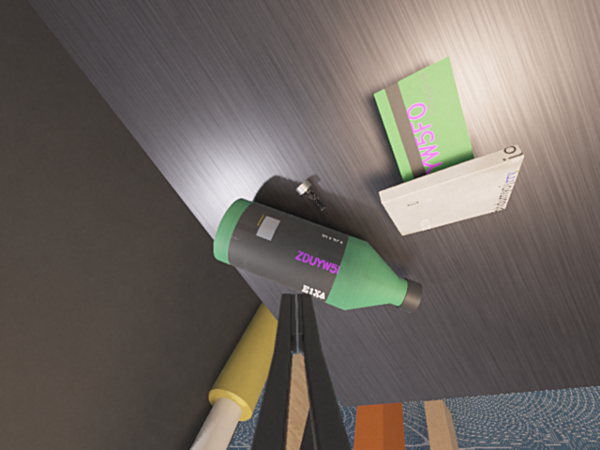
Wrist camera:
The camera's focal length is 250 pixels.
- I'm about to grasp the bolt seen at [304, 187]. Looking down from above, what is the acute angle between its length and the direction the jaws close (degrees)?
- 45°
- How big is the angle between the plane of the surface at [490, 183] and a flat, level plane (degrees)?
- 43°
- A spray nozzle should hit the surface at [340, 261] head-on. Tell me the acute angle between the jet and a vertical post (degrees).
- 48°
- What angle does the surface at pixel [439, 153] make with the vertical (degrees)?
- 90°
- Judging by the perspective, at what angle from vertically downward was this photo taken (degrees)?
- 31°
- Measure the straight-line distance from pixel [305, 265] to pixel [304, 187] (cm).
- 8cm
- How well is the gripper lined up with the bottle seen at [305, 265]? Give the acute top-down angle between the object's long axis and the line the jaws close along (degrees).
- 15°
